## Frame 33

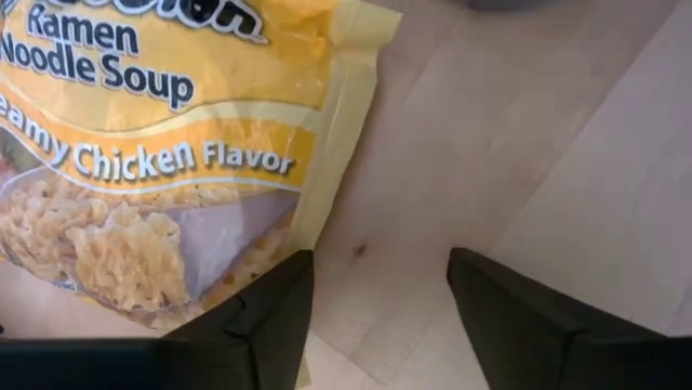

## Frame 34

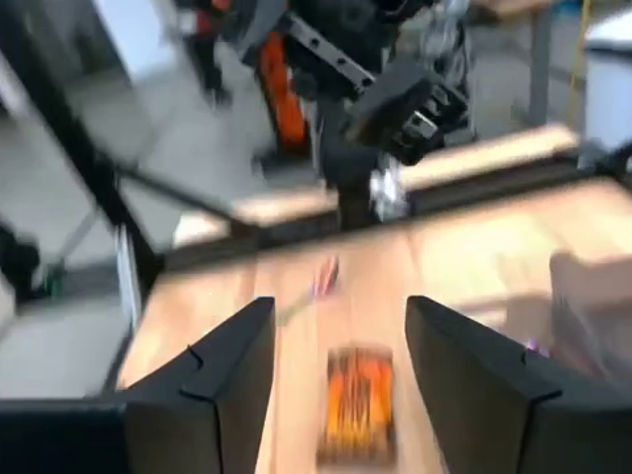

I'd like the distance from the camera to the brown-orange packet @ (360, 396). 42.6 centimeters
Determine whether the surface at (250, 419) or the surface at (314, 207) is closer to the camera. the surface at (250, 419)
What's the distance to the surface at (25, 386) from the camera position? 186.2 centimeters
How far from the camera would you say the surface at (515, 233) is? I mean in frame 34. 59.0 centimeters
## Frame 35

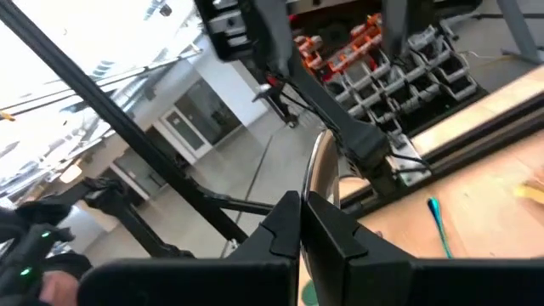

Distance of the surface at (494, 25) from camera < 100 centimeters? no
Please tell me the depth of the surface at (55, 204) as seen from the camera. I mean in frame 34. 344.8 centimeters
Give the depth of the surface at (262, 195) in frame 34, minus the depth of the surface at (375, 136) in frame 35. 218.3 centimeters
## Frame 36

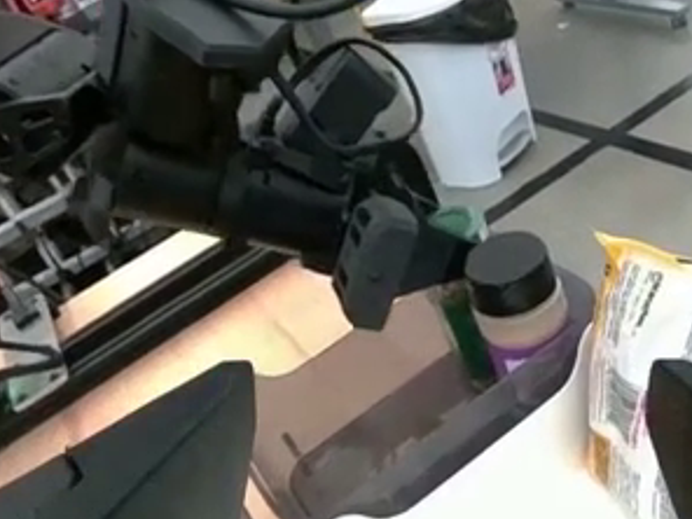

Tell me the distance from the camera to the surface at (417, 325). 49.8 centimeters
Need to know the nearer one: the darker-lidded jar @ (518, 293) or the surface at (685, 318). the surface at (685, 318)
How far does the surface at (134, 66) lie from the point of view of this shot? 32.8 centimeters
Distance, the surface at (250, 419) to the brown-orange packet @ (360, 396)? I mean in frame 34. 37.6 centimeters
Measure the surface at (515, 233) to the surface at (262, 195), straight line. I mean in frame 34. 221.6 centimeters
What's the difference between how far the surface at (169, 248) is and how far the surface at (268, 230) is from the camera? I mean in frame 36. 42.5 centimeters
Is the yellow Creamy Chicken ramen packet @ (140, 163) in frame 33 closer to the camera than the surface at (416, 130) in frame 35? yes
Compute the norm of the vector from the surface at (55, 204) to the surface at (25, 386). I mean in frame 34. 203.7 centimeters
